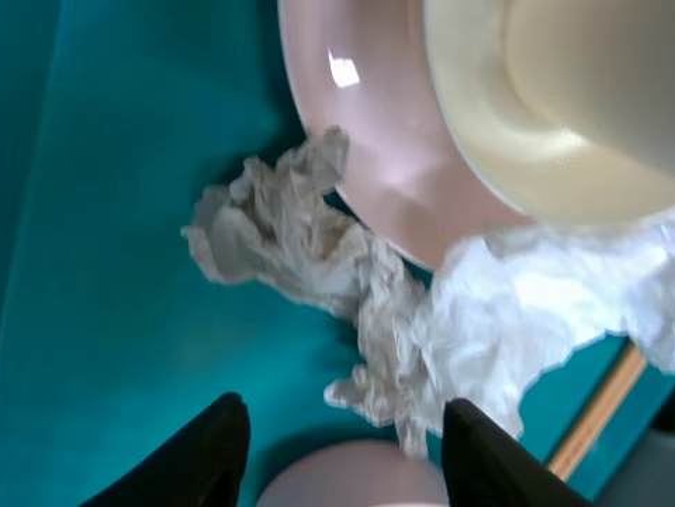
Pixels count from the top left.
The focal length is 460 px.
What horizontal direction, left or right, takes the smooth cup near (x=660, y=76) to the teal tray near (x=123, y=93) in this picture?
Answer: Left
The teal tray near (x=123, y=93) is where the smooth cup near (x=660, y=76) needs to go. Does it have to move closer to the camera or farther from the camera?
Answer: Farther
